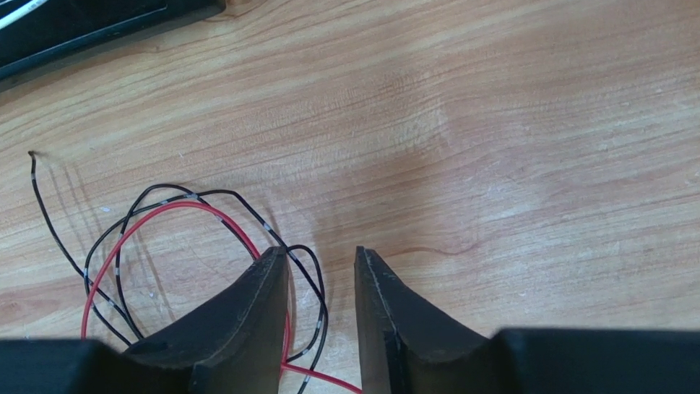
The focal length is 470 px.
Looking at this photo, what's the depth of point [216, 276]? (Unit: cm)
18.2 centimetres.
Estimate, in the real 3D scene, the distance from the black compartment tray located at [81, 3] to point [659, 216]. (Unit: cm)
19.5 centimetres.
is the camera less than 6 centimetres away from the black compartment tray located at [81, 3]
No.
